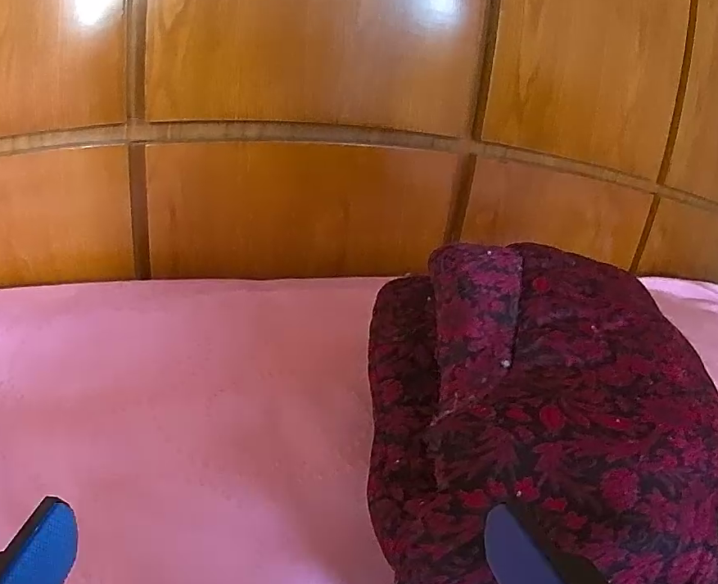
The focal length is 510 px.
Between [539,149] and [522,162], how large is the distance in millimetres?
31

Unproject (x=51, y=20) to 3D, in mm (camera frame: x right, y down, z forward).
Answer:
(-301, -299, 395)

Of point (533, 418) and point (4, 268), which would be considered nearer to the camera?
point (533, 418)

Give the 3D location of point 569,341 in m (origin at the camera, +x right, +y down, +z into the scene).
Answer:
(0.110, 0.023, 0.244)

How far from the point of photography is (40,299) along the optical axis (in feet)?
1.382

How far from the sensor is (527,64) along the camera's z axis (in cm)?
56.7

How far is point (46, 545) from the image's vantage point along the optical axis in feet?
0.257

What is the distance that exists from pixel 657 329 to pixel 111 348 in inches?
15.95

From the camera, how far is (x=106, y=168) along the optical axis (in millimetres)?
492

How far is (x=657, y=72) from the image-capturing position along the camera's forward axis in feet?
2.039

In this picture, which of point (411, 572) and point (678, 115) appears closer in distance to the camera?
point (411, 572)

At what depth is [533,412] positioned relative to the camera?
0.200 metres

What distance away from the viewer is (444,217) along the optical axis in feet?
2.103

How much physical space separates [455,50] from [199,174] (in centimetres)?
33.0

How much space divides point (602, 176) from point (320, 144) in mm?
431

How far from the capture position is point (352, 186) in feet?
1.931

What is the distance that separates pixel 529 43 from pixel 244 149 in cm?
37.9

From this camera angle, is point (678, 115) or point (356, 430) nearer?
point (356, 430)

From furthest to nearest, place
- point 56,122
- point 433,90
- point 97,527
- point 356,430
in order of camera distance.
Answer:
point 433,90, point 56,122, point 356,430, point 97,527

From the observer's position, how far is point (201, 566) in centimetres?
22.3

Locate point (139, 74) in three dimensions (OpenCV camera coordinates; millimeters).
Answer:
(-221, -239, 461)

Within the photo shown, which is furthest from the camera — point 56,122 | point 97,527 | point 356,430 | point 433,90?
point 433,90

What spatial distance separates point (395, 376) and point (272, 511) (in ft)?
0.345
